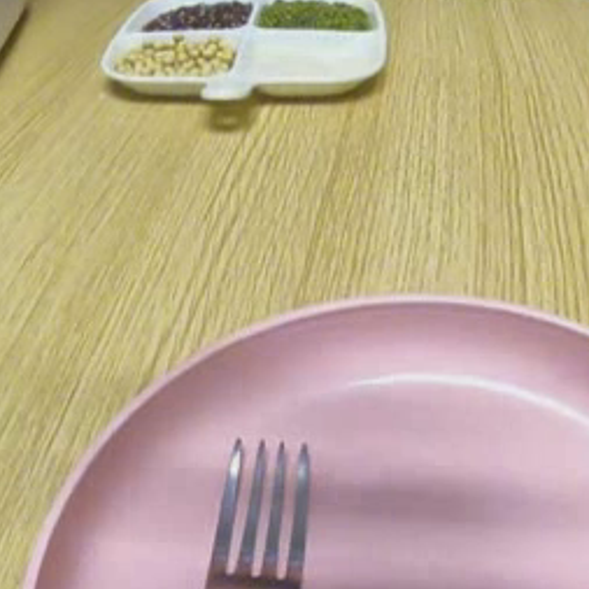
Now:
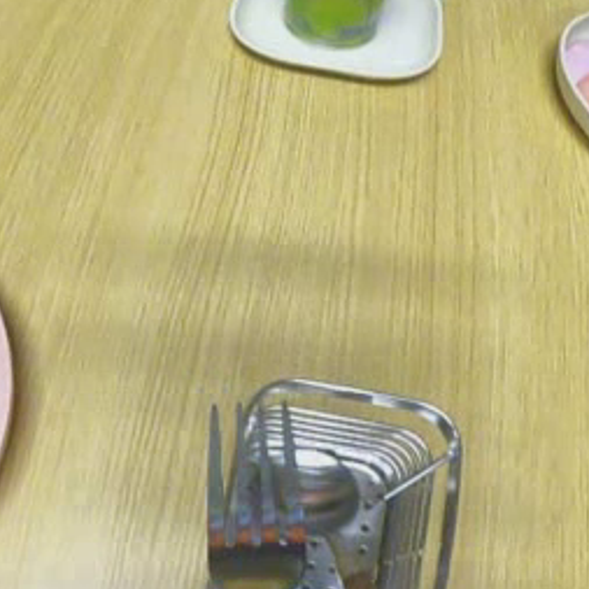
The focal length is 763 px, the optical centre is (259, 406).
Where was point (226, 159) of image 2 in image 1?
out of view
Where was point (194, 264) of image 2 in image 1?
out of view
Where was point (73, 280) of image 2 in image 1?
out of view
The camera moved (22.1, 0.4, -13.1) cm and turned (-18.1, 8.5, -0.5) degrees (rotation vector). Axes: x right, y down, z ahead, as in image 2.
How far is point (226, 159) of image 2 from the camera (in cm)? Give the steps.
Same point in image 1: out of view, so can't triangulate
Estimated depth ≈ 39.4 cm
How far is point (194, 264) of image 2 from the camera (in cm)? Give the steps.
Same point in image 1: out of view, so can't triangulate
Estimated depth ≈ 37.1 cm
